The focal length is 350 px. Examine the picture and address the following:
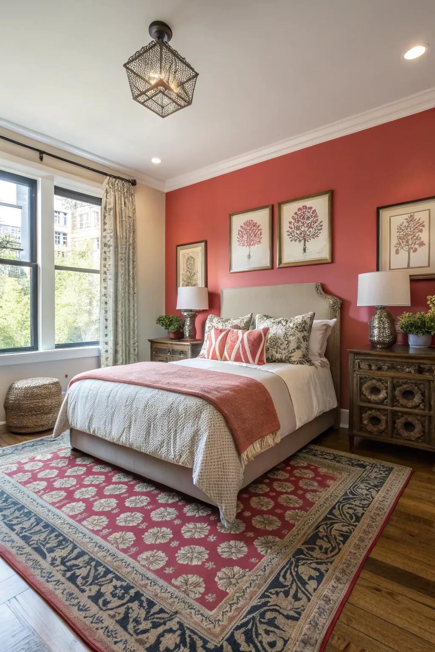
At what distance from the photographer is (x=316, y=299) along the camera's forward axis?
3.49 m

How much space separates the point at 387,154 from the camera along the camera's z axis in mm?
3123

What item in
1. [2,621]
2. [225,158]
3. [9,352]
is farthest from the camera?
[225,158]

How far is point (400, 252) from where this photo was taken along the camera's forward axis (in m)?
3.06

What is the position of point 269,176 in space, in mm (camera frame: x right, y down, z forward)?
(594, -1697, 3912)

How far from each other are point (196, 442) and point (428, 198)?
109 inches

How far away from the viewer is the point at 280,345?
3.08 m

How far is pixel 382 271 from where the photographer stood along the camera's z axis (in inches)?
116

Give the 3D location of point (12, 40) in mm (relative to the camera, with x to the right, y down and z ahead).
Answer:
(-1376, -1922, 2322)

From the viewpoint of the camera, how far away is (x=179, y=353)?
4160 millimetres

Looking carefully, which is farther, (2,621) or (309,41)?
(309,41)

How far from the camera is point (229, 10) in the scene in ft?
6.84

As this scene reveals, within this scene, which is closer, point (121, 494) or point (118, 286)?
point (121, 494)

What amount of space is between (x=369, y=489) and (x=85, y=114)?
3864 mm

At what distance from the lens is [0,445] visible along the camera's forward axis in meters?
3.00

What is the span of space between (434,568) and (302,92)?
329 centimetres

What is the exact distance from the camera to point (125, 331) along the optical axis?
14.3 feet

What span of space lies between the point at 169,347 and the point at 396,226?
8.94 feet

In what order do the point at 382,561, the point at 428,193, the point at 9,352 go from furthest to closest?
the point at 9,352
the point at 428,193
the point at 382,561

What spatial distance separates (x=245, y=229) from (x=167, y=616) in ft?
11.9

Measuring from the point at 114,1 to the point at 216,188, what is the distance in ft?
8.09

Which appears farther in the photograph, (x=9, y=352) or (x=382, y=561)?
(x=9, y=352)

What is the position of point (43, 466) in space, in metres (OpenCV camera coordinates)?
(-1.28, 1.04, 2.54)
